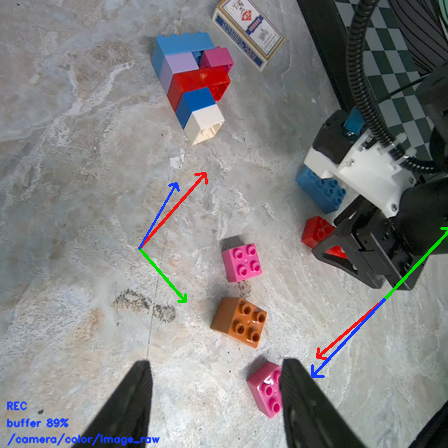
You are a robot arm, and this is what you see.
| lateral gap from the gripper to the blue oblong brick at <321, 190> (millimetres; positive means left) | -136 |
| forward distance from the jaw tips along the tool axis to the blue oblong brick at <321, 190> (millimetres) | 244 |
